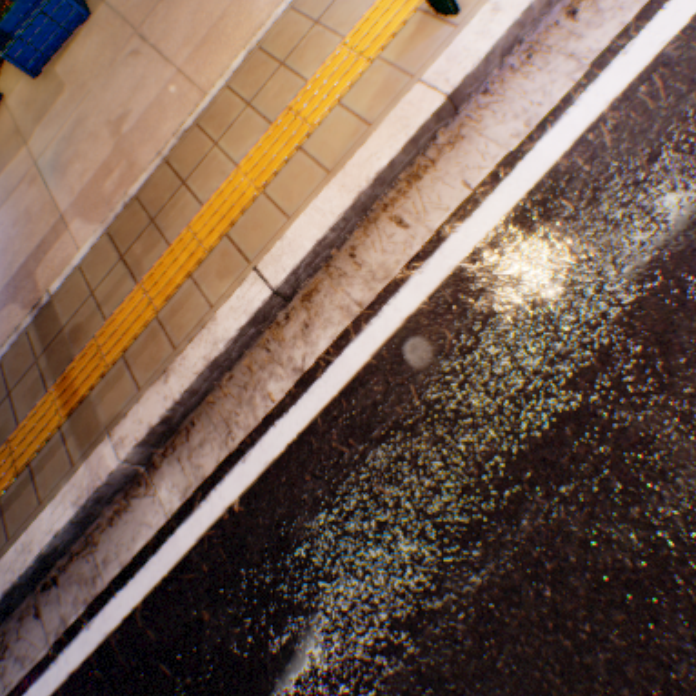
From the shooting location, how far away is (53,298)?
4.24m

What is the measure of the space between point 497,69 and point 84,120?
3.63 meters

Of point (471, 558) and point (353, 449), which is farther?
point (353, 449)

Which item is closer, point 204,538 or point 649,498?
point 649,498

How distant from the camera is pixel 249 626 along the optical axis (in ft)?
9.76

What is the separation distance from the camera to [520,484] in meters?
2.54

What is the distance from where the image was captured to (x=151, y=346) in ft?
11.6

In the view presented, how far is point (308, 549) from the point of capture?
292 cm

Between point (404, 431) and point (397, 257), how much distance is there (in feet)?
2.98

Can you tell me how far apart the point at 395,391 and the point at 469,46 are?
72.2 inches

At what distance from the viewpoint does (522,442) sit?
2.57 meters

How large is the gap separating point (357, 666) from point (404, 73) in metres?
2.93

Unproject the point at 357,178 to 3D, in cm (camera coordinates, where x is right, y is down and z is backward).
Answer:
(4, -93, -310)

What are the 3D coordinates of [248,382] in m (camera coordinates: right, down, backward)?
(-0.59, 0.18, -3.35)

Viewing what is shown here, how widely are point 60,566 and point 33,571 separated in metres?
0.16

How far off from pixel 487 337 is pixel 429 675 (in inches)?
55.5

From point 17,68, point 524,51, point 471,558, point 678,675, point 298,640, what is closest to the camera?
point 678,675

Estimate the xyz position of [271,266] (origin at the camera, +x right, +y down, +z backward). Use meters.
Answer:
(-0.44, -0.47, -3.23)

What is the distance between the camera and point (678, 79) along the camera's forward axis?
8.61 feet

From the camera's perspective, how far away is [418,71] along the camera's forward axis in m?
3.08

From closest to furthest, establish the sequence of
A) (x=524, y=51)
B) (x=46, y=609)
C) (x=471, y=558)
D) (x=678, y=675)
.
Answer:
1. (x=678, y=675)
2. (x=471, y=558)
3. (x=524, y=51)
4. (x=46, y=609)

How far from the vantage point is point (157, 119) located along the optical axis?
4220 mm

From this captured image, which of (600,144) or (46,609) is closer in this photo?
(600,144)
